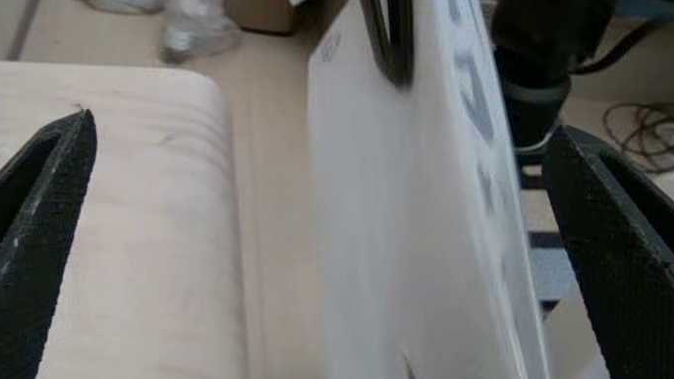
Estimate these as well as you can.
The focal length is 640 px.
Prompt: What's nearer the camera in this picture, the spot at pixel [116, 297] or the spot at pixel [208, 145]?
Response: The spot at pixel [116, 297].

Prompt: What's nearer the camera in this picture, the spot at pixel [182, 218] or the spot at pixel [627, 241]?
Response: The spot at pixel [627, 241].

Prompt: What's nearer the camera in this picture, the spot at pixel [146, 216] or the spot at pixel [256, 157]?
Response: The spot at pixel [146, 216].

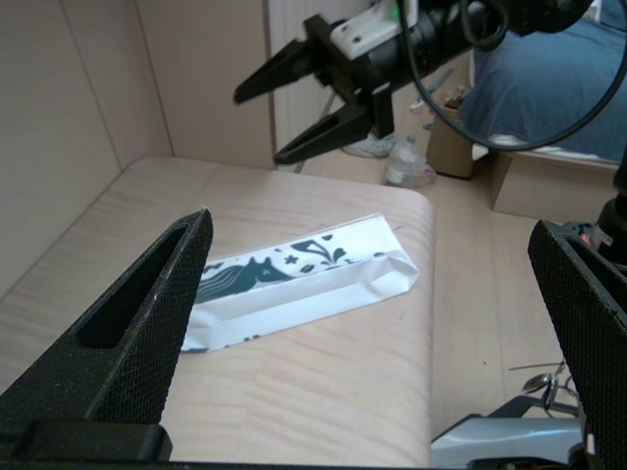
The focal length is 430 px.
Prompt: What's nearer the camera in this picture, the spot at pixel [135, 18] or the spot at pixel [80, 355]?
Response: The spot at pixel [80, 355].

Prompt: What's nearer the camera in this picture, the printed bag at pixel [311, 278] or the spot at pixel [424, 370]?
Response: The spot at pixel [424, 370].

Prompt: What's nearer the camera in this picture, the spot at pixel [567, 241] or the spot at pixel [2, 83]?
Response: The spot at pixel [567, 241].

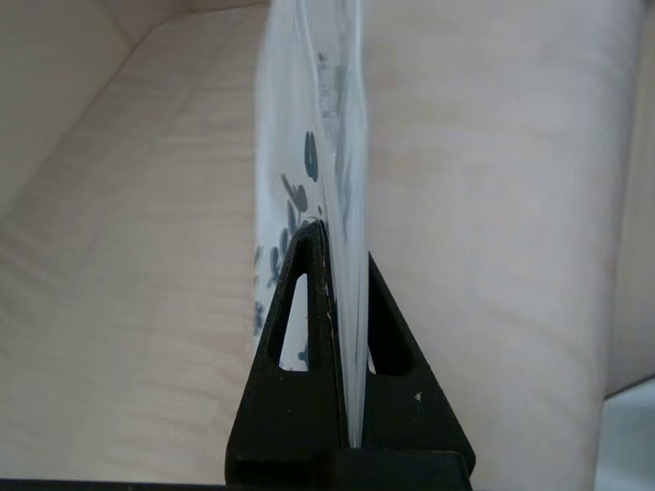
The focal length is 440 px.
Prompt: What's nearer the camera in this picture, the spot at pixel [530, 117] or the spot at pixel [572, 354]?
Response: The spot at pixel [572, 354].

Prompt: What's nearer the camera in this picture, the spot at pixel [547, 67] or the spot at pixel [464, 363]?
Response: The spot at pixel [464, 363].

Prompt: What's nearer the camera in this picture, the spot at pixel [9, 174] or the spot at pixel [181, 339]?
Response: The spot at pixel [181, 339].

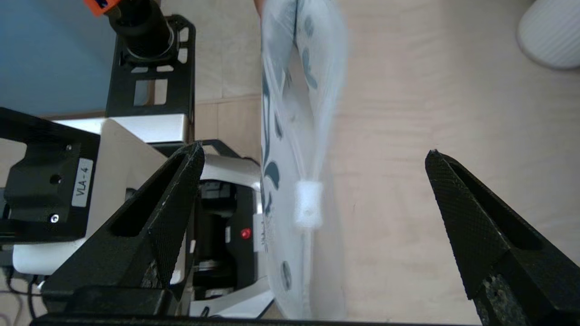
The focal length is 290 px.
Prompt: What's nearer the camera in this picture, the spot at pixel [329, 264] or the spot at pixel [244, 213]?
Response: The spot at pixel [329, 264].

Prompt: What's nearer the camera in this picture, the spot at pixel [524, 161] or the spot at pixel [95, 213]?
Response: The spot at pixel [95, 213].

